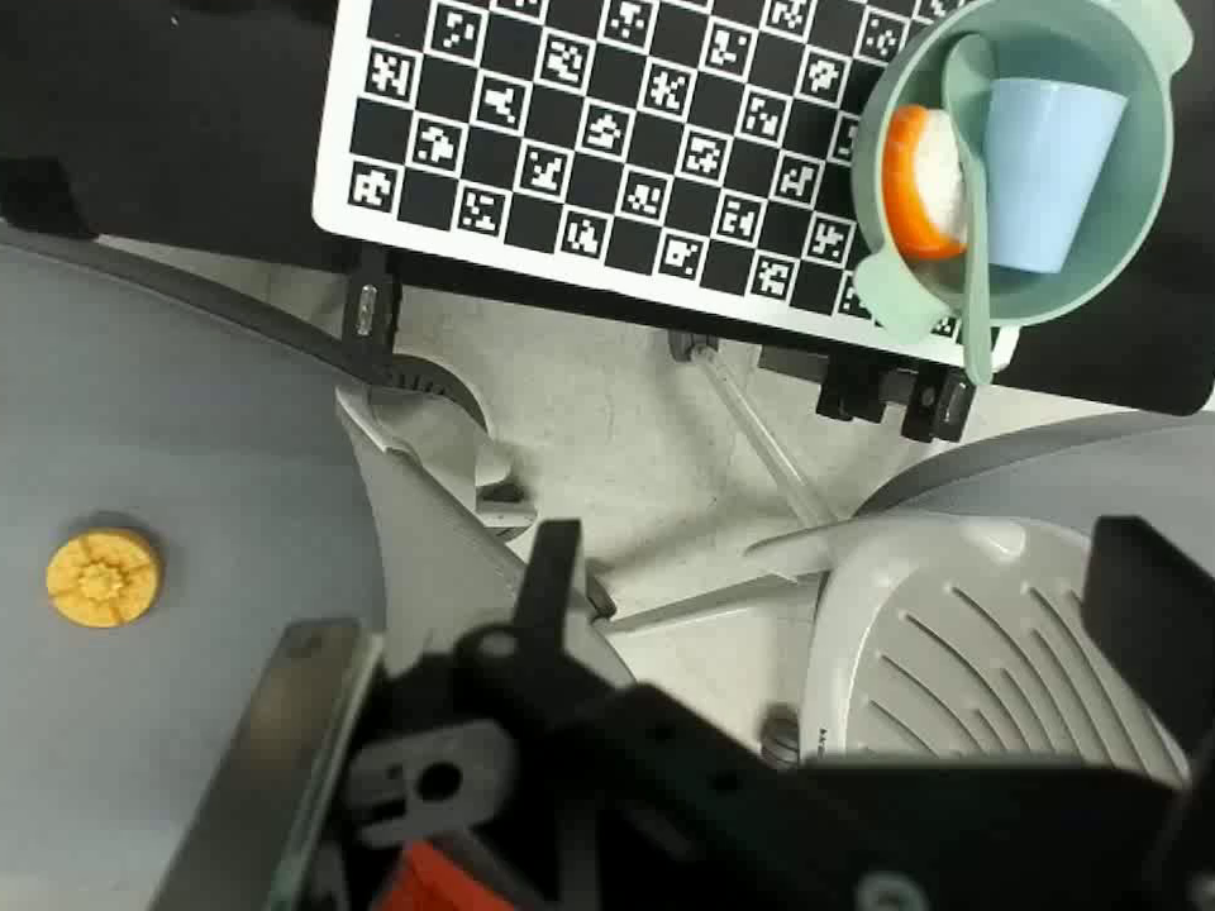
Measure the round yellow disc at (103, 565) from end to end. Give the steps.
Real span ≈ 7.3 cm
Opposite edges: (103, 529), (103, 626)
Span in the image = 626 - 529 = 97 px
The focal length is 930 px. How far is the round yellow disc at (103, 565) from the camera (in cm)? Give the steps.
Distance from the camera = focal length · real span / span in the image = 930 · 7.3 / 97 = 70.0 cm
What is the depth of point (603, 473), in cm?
124.9
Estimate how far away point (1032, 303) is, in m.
0.420
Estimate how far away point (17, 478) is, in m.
0.671
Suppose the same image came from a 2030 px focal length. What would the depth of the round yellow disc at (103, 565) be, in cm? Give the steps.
Distance from the camera = focal length · real span / span in the image = 2030 · 7.3 / 97 = 152.8 cm
